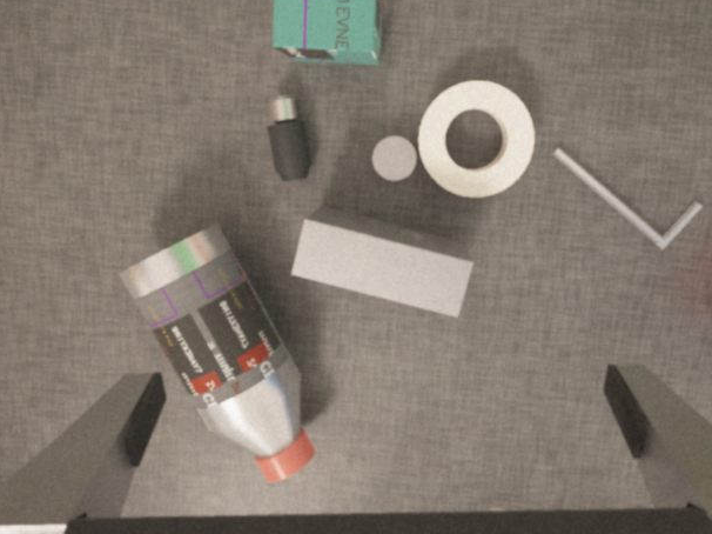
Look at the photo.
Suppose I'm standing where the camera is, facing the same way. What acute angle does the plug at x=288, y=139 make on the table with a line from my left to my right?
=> 81°
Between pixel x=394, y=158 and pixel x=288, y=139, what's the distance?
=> 5.7 centimetres
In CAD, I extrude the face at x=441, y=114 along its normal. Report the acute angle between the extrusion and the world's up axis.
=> 0°
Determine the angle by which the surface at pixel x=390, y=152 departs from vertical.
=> 90°
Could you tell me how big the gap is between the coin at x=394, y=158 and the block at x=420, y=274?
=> 2.3 centimetres
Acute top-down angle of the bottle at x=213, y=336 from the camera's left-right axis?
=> 63°
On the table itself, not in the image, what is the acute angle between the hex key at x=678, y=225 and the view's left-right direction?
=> 39°
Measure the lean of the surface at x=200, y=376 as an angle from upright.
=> 72°
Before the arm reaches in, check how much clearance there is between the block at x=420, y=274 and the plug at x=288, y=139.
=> 1.7 centimetres
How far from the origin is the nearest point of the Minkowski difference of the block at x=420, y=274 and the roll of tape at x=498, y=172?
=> 2.6 centimetres
